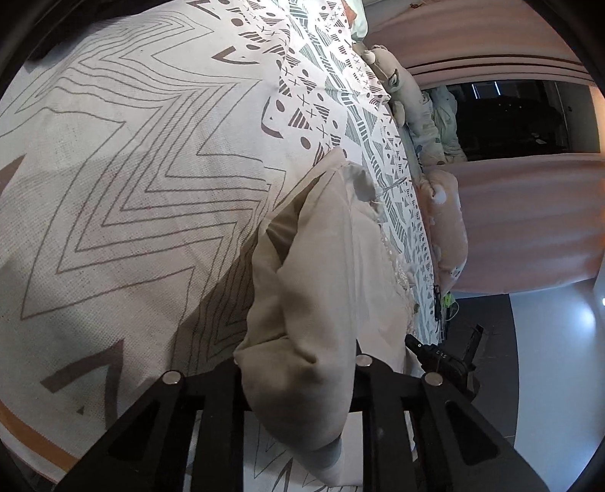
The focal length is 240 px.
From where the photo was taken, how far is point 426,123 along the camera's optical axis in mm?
1219

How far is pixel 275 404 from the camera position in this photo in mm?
61

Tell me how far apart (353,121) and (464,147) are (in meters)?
1.86

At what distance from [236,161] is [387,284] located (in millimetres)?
253

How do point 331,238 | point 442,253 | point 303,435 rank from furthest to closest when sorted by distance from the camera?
point 442,253
point 331,238
point 303,435

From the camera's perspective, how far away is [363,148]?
39.3cm

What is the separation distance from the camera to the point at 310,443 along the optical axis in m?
0.06

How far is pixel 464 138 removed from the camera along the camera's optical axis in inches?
58.96

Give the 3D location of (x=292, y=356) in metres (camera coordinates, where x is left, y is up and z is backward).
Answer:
(0.003, -0.034, -0.066)

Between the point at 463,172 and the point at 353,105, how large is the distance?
4.400ft

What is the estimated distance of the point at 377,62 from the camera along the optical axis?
71.1 centimetres

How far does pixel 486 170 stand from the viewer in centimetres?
117.3

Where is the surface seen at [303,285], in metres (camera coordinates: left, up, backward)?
(0.000, -0.013, -0.077)

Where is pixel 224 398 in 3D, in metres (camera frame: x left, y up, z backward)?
(0.025, -0.048, -0.060)

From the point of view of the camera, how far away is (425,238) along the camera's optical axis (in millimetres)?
791

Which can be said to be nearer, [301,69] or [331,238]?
[331,238]

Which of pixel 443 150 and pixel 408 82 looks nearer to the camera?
pixel 408 82

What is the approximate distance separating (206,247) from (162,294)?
32mm

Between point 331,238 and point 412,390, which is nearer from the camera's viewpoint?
point 412,390

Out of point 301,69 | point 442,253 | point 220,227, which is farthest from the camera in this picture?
point 442,253

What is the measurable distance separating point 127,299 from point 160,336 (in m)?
0.02

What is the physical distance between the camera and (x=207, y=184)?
109 millimetres

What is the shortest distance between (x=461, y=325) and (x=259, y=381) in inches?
94.19
